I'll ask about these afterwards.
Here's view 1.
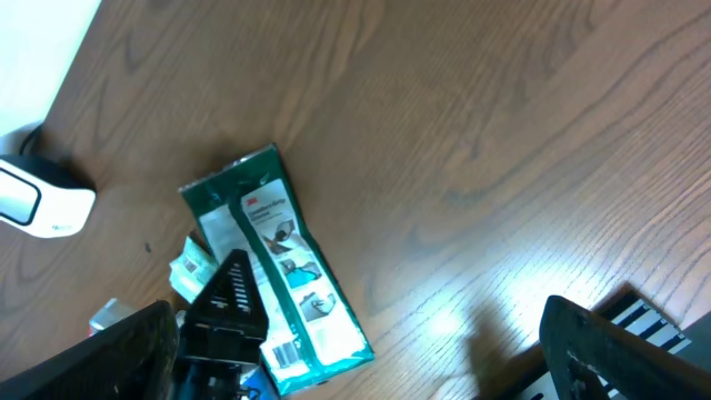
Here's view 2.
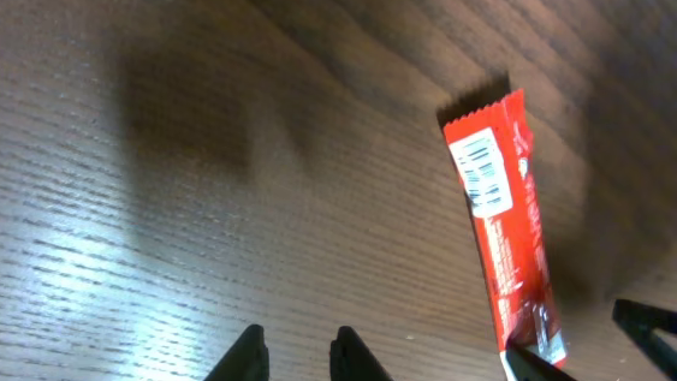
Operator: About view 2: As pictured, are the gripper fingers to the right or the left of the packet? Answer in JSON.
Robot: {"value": "left"}
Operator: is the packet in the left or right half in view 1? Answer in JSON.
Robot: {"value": "left"}
